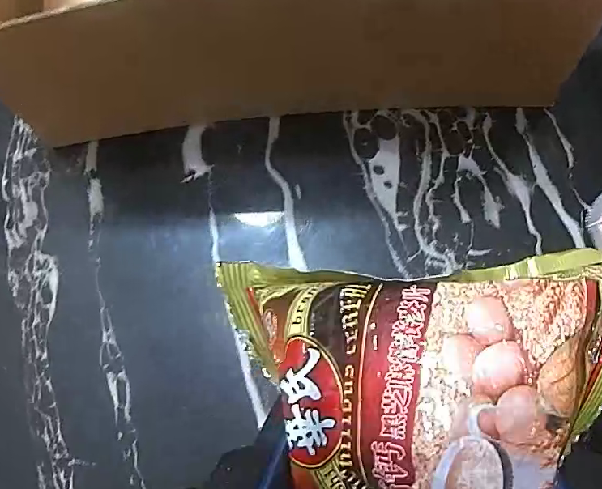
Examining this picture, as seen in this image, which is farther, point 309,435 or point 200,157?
point 200,157

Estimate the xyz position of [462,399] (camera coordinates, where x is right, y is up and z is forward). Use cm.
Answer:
(2.8, -2.8, 8.2)

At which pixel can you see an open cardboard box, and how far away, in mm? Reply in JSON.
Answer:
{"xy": [289, 54], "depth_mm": 158}

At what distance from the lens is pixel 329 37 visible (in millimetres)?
149

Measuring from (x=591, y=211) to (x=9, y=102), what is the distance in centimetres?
24.1

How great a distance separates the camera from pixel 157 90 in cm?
17.7

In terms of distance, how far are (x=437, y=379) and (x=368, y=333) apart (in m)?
0.016

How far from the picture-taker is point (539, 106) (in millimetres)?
191

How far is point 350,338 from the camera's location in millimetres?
95

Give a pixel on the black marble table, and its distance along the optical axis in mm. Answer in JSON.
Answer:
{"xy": [87, 297], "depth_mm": 192}

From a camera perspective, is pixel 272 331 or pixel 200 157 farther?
pixel 200 157

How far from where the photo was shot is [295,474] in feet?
0.301

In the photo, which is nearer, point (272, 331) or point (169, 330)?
point (272, 331)

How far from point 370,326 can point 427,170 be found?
0.364ft

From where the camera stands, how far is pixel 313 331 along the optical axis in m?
0.099

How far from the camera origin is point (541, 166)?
18.4cm

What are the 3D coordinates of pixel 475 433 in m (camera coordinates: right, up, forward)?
(0.030, -0.034, 0.080)

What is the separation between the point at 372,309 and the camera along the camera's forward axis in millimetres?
96

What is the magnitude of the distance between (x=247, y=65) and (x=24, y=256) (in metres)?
0.130
